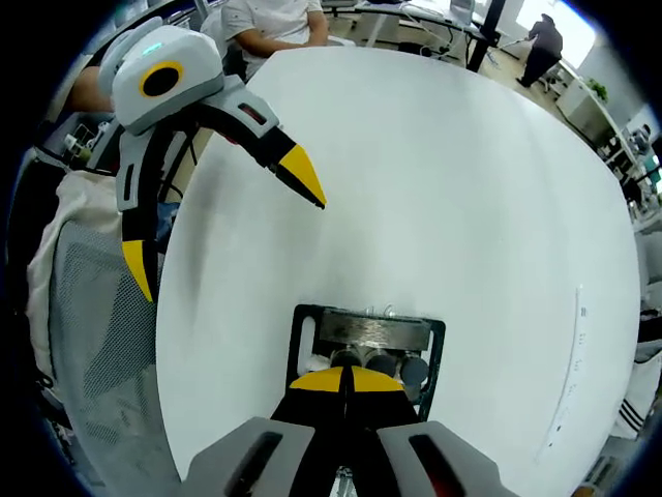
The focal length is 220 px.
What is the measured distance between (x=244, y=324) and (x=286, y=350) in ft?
0.16

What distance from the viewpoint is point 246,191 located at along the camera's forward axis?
221 mm

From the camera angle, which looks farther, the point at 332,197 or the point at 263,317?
the point at 332,197

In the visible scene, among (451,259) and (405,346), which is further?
(451,259)

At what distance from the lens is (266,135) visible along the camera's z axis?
125mm

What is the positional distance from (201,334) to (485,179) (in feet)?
1.24

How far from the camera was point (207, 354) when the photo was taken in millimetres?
186

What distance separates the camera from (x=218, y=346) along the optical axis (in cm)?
18.8

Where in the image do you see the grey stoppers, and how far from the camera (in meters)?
[382, 362], 0.124 meters

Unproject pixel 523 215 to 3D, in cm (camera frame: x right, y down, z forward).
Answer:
(23.7, -6.1, 20.7)

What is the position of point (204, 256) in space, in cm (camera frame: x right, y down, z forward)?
(-15.0, -0.7, 20.7)

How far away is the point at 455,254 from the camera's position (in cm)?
20.0

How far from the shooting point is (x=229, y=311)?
0.20 m

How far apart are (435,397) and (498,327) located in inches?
3.85

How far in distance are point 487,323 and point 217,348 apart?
0.28 meters

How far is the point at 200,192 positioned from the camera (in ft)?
0.74

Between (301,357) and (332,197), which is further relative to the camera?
(332,197)

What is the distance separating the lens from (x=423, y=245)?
0.20 metres
